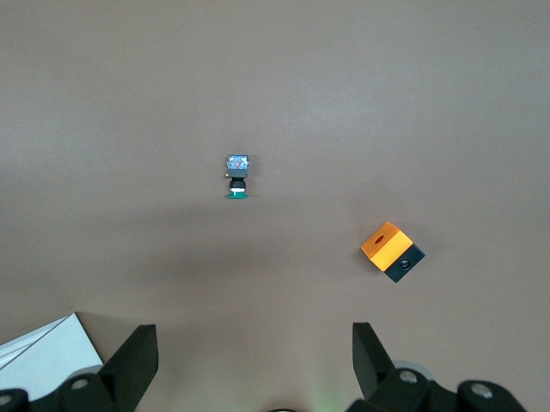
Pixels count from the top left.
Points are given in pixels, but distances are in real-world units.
The distance of pixel [477, 369] from pixel [319, 69] is about 683 mm.
The estimated depth of pixel [357, 226] from the camera is 633 mm.
Relative to the camera, pixel [379, 93] sits at a depth of 589 mm.
The distance separating pixel [379, 93] and pixel [357, 226] is roughly 244 mm.
The distance of pixel [249, 235] from pixel [32, 236] is about 425 mm.
